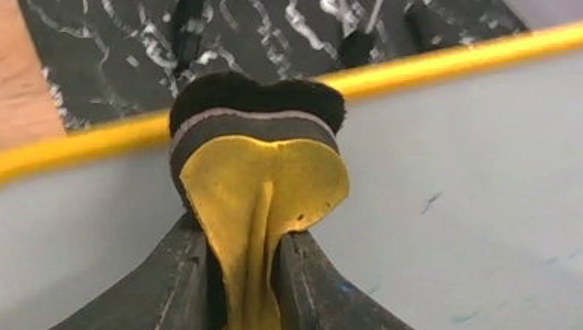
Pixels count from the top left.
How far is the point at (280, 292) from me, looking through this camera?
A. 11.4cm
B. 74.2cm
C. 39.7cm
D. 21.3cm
A. 11.4cm
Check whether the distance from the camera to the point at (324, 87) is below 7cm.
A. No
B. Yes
A. No
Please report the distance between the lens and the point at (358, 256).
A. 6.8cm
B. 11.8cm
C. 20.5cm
C. 20.5cm
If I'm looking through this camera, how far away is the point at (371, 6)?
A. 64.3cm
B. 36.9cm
A. 64.3cm
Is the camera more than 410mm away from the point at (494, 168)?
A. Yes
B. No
B. No
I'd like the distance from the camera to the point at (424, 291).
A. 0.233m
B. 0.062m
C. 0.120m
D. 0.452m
A. 0.233m
